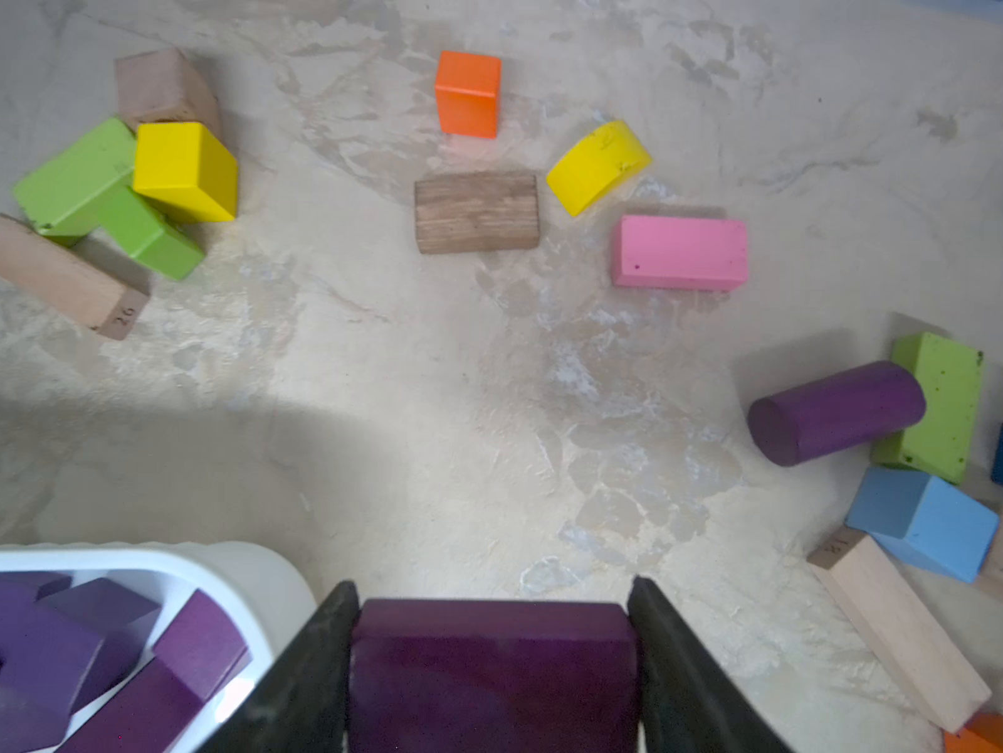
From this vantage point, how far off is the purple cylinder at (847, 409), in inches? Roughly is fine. Roughly 7 inches
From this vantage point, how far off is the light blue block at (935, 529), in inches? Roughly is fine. Roughly 7 inches
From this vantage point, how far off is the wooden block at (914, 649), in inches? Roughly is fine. Roughly 7 inches
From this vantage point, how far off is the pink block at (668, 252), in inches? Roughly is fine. Roughly 8 inches
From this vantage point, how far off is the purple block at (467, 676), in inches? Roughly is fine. Roughly 3 inches
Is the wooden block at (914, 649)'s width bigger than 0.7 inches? Yes
